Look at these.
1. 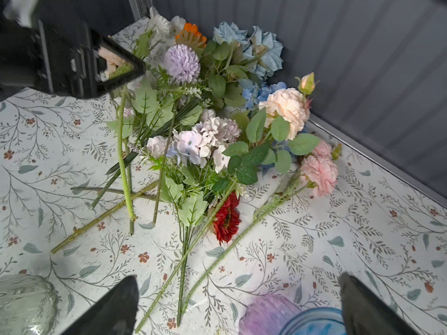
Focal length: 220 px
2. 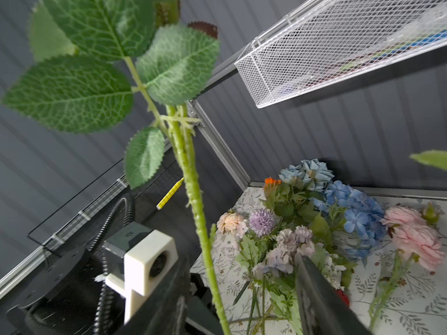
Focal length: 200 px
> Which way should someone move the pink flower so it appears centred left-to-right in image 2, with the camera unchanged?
left
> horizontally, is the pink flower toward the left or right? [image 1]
right
